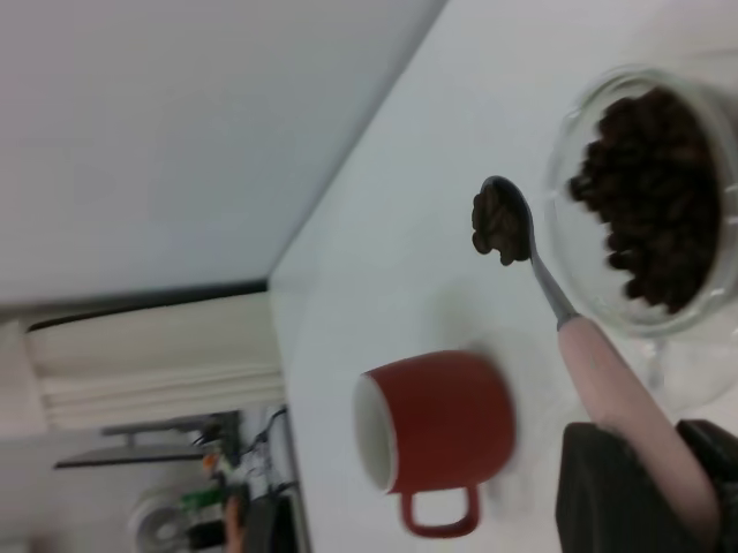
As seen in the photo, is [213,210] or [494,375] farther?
[213,210]

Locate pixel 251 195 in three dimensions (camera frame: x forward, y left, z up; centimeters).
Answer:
(74.5, 11.8, 9.3)

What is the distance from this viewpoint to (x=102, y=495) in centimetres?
274.6

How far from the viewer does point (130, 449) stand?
6.581 ft

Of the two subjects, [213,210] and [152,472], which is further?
[152,472]

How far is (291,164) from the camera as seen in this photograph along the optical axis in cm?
69.2

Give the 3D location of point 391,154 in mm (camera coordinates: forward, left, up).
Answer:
(587, -24, 107)

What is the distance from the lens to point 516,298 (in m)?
0.43

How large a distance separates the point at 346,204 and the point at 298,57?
7.90 inches

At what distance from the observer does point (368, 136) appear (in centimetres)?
62.8

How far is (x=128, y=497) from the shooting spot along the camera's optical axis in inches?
109.33

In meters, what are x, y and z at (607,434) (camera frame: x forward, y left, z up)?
(0.116, -0.040, -0.025)

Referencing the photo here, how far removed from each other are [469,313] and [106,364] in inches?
24.75

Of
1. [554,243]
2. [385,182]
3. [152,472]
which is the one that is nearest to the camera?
[554,243]

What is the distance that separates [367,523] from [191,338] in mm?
391

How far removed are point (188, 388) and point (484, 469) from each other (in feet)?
2.11

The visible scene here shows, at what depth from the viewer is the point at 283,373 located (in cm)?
103.2

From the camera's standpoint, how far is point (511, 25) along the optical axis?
1.348ft

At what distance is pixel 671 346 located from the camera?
324 mm

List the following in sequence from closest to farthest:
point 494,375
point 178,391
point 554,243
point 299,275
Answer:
point 554,243
point 494,375
point 299,275
point 178,391

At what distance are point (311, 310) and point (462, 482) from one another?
1.423 ft

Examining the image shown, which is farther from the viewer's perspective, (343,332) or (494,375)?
(343,332)

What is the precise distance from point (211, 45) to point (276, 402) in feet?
2.21
